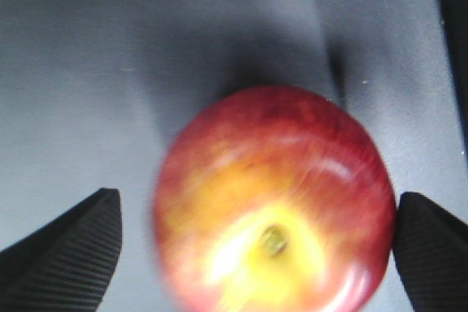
[request] How big is the gap between the gripper tips and the red apple seen at (279, 182)?
[reply] The red apple seen at (279, 182) is 1.9 centimeters away.
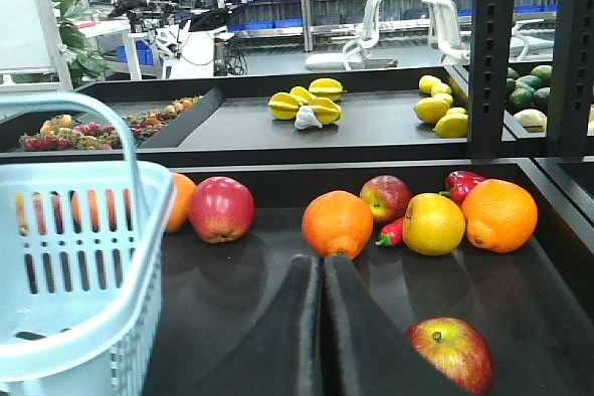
[request] How big is the gap between the gripper tips and the apple seen at (451, 353)?
[reply] The apple seen at (451, 353) is 32.1 centimeters away.
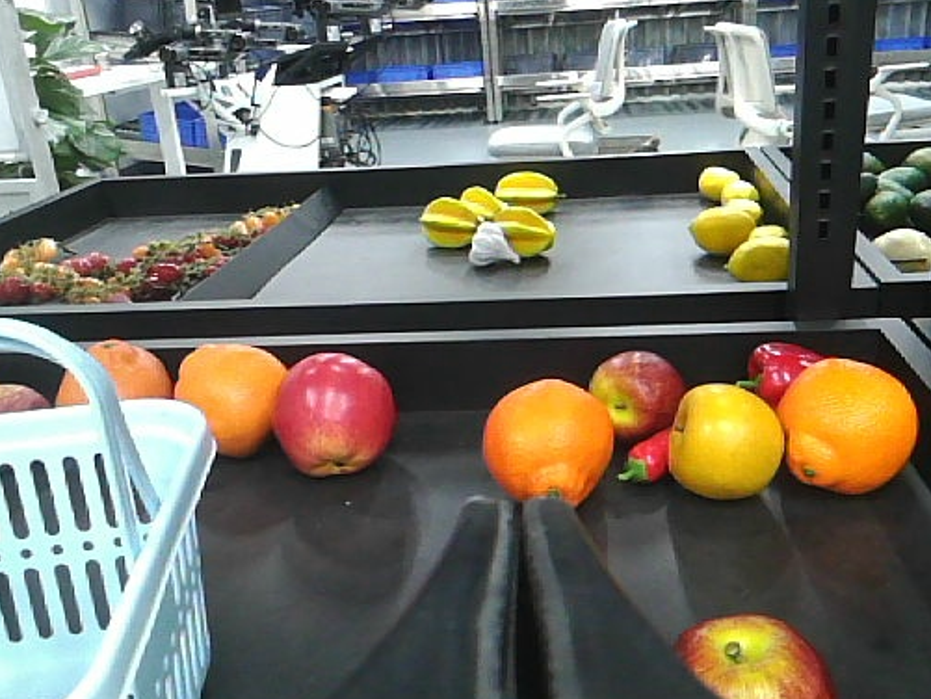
[request] How big is the gap between the gripper tips and the apple seen at (760, 679)?
[reply] The apple seen at (760, 679) is 32.0 centimeters away.
